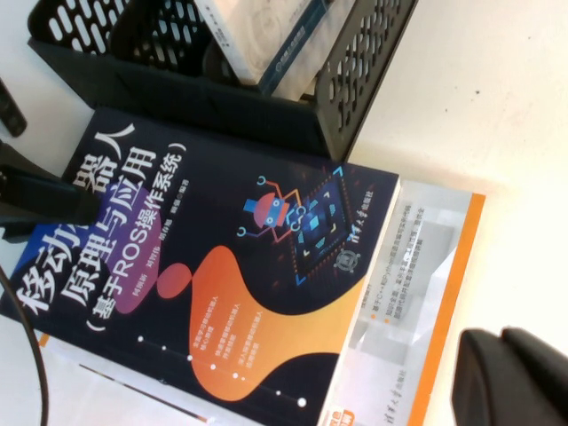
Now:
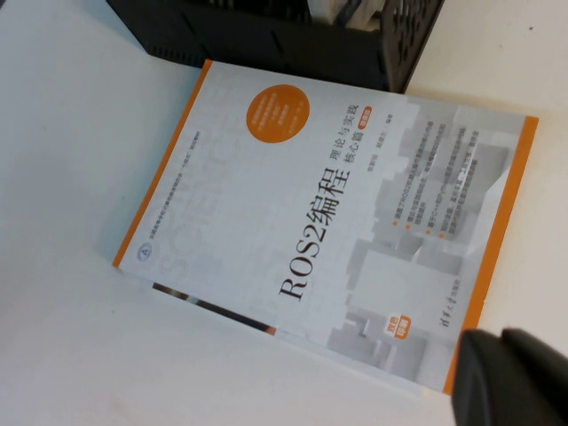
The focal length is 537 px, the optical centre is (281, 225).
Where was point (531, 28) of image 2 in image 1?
[477, 93]
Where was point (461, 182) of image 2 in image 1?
[406, 263]
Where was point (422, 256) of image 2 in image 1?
[366, 343]
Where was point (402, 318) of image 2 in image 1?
[345, 413]
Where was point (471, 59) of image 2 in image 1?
[418, 125]
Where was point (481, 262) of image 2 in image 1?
[427, 351]
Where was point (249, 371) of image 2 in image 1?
out of view
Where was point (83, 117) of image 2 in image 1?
hidden
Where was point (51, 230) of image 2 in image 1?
out of view
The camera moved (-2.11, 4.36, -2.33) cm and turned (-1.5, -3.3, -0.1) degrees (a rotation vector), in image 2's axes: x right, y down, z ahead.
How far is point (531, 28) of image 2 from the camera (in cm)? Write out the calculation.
Same point in image 1: (477, 93)
Lens distortion: small
With the camera's turn undone = (477, 93) rotated by (1.5, 3.3, 0.1) degrees = (515, 75)
Disparity in y = 75 - 28 = 47 px
Pixels from centre = 75 - 225 = -150 px
Depth = (focal length · move down - pixels from centre · move ahead) / disparity = (537 · 4.36 - (-150) · (-2.33)) / 47 = (2341.32 - 349.5) / 47 = 1991.82 / 47 = 42.4 cm
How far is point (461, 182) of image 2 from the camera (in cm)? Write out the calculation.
Same point in image 1: (406, 263)
Lens distortion: small
With the camera's turn undone = (406, 263) rotated by (1.5, 3.3, 0.1) degrees = (439, 250)
Disparity in y = 250 - 182 = 68 px
Pixels from centre = 250 - 225 = 25 px
Depth = (focal length · move down - pixels from centre · move ahead) / disparity = (537 · 4.36 - 25 · (-2.33)) / 68 = (2341.32 - (-58.25)) / 68 = 2399.57 / 68 = 35.3 cm
